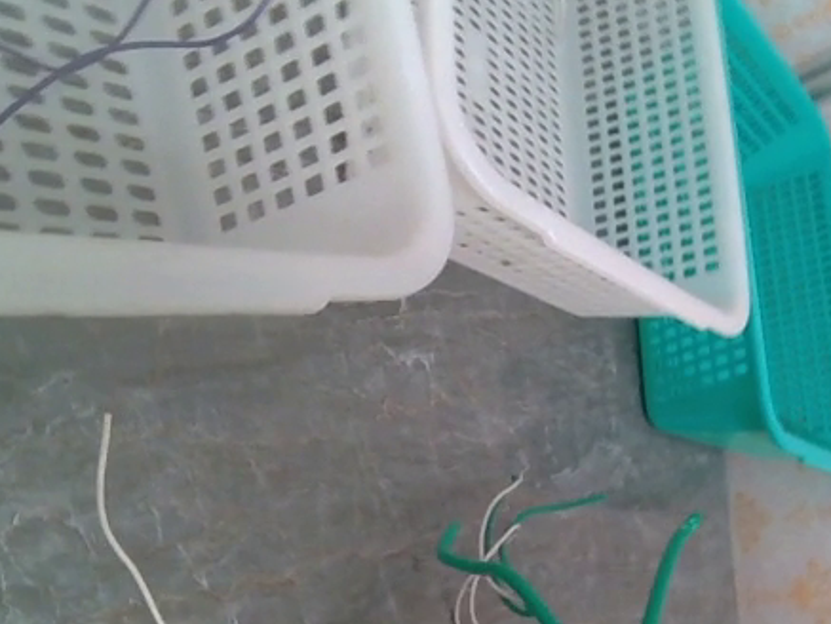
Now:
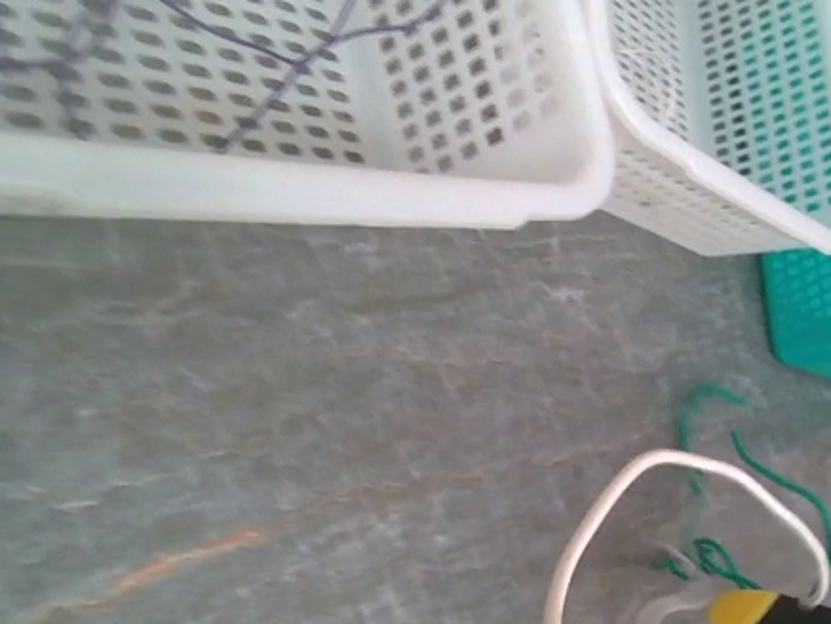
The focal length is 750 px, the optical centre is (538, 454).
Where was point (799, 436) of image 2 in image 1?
[671, 505]
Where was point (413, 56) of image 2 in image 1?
[222, 76]
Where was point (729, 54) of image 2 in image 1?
[610, 102]
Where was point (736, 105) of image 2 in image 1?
[616, 157]
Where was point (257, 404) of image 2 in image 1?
out of view
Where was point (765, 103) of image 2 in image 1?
[645, 158]
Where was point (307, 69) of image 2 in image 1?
[79, 79]
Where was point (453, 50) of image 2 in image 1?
[269, 76]
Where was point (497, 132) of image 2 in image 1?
[318, 180]
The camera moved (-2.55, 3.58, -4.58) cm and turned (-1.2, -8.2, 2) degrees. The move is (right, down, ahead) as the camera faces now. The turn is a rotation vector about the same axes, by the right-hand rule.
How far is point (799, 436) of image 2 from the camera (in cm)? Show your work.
In image 1: (671, 505)
Lens distortion: small
With the camera's turn undone = (671, 505) rotated by (1.2, 8.2, -2) degrees = (787, 484)
Shift in y = 484 - 436 = 48 px
Pixels from centre = 484 - 454 = 30 px
Depth = (focal length * move down - pixels from centre * move ahead) / shift = (750 * 3.58 - 30 * (-4.58)) / 48 = (2685 - (-137.4)) / 48 = 2822.4 / 48 = 58.8 cm
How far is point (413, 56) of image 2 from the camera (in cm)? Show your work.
In image 1: (222, 76)
Lens distortion: small
With the camera's turn undone = (222, 76) rotated by (1.2, 8.2, -2) degrees = (327, 84)
Shift in x = 327 - 413 = -86 px
Pixels from centre = 327 - 538 = -211 px
Depth = (focal length * move right - pixels from centre * move ahead) / shift = (750 * (-2.55) - (-211) * (-4.58)) / (-86) = (-1912.5 - 966.38) / (-86) = -2878.88 / (-86) = 33.5 cm
